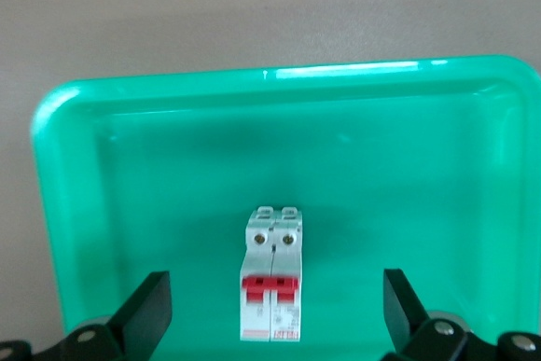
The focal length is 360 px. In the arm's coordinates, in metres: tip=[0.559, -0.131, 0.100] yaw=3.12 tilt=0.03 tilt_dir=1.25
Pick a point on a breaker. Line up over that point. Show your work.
Breaker: pixel (272, 285)
Going straight down, the gripper lands at: (283, 226)
Gap right in the picture ≈ -0.005 m
Gap up in the picture ≈ -0.024 m
Picture right, in the arm's axes = (cos(yaw), sin(yaw)) = (cos(3.12), sin(3.12)) = (-1.000, 0.022)
Picture up, in the arm's axes = (-sin(yaw), cos(yaw)) = (-0.022, -1.000)
Move = gap right × picture right + gap up × picture up = -0.005 × (-1.000, 0.022) + (-0.024) × (-0.022, -1.000) = (0.006, 0.024) m
Target = tip + move = (0.559, -0.131) + (0.006, 0.024) = (0.565, -0.107) m
Distance to move = √(0.006² + 0.024²) = 0.025 m
Lined up already (within 0.02 m)? 0.025 ≥ 0.02, so no
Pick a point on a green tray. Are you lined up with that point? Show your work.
Green tray: pixel (420, 162)
Going straight down, the gripper lands at: (283, 226)
Gap right in the picture ≈ 0.097 m
Gap up in the picture ≈ 0.031 m
Picture right, in the arm's axes = (cos(yaw), sin(yaw)) = (cos(3.12), sin(3.12)) = (-1.000, 0.022)
Picture up, in the arm's axes = (-sin(yaw), cos(yaw)) = (-0.022, -1.000)
Move = gap right × picture right + gap up × picture up = 0.097 × (-1.000, 0.022) + 0.031 × (-0.022, -1.000) = (-0.098, -0.029) m
Target = tip + move = (0.559, -0.131) + (-0.098, -0.029) = (0.461, -0.160) m
Distance to move = √((-0.098)² + (-0.029)²) = 0.102 m
Lined up (within 0.02 m)? 0.102 ≥ 0.02, so no
